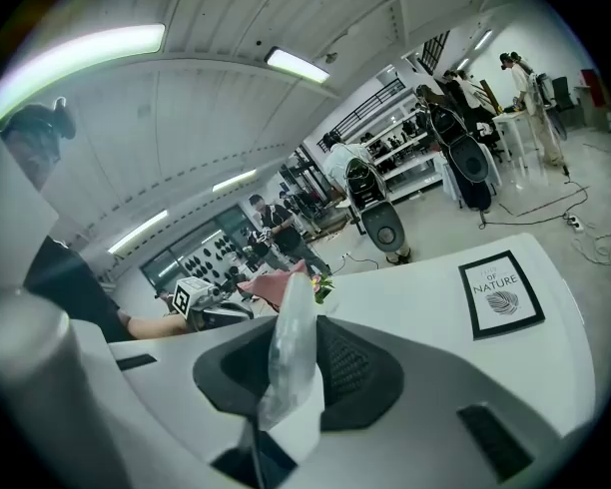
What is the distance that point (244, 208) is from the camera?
189.81 inches

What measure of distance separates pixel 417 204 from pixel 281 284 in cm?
268.4

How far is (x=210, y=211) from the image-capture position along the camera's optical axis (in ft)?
13.28

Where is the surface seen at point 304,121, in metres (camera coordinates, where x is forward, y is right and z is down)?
(3.191, -0.039, -3.140)

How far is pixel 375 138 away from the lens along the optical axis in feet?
7.64

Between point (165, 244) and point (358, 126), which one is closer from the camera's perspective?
point (358, 126)

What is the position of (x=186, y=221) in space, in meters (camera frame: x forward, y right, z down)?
(3.541, -3.341, -0.654)

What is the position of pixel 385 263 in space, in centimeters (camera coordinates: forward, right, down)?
(174.8, 100.8, 24.5)

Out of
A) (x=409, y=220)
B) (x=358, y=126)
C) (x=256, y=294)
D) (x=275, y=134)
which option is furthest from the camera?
(x=275, y=134)

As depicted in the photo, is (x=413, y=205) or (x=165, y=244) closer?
(x=413, y=205)

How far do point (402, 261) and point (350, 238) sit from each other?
1587 mm

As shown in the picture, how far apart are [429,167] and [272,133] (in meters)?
3.74

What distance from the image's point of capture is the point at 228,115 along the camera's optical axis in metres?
1.66

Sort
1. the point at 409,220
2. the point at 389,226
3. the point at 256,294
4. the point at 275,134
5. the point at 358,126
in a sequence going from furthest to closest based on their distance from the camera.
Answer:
1. the point at 275,134
2. the point at 358,126
3. the point at 409,220
4. the point at 256,294
5. the point at 389,226

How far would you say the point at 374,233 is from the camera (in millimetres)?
1292

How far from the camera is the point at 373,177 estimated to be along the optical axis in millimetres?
1176

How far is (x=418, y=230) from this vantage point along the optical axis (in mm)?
1779

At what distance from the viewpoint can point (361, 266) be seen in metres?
2.03

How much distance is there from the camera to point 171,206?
2.56 m

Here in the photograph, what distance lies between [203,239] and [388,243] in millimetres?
4584

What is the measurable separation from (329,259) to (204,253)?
3.52 m

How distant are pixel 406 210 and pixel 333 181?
185.6cm

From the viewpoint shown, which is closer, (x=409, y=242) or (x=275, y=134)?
(x=409, y=242)
